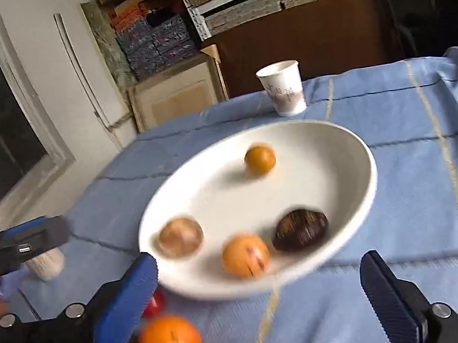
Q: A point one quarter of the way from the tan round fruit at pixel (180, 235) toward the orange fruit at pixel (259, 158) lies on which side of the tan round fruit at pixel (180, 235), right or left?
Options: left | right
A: right
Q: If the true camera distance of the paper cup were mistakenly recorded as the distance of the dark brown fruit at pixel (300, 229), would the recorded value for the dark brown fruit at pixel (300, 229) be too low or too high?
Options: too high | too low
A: too high
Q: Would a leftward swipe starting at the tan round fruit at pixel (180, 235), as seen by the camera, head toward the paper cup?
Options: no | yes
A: no
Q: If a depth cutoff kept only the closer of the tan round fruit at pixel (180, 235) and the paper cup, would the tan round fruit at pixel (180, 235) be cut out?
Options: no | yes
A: no
